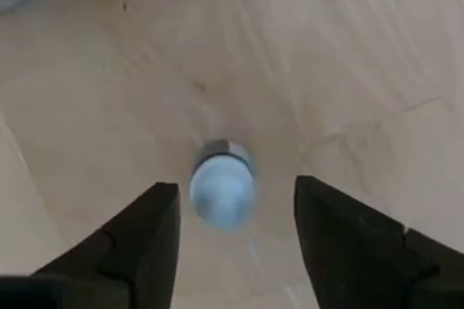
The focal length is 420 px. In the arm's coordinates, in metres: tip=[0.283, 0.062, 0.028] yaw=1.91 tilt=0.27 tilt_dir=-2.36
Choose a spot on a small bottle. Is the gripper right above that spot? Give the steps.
Small bottle: at (223, 183)
Going straight down, the gripper lands at: (238, 191)
Gap right in the picture ≈ -0.003 m
Gap up in the picture ≈ 0.002 m
Picture right, in the arm's axes = (cos(yaw), sin(yaw)) = (cos(1.91), sin(1.91)) = (-0.333, 0.943)
Picture up, in the arm's axes = (-sin(yaw), cos(yaw)) = (-0.943, -0.333)
Move = gap right * picture right + gap up * picture up = -0.003 * (-0.333, 0.943) + 0.002 * (-0.943, -0.333) = (-0.001, -0.003) m
Target = tip + move = (0.283, 0.062) + (-0.001, -0.003) = (0.282, 0.059) m
Length of the move = sqrt((-0.001)^2 + (-0.003)^2) = 0.003 m
Lined up (within 0.02 m)? 0.003 < 0.02, so yes
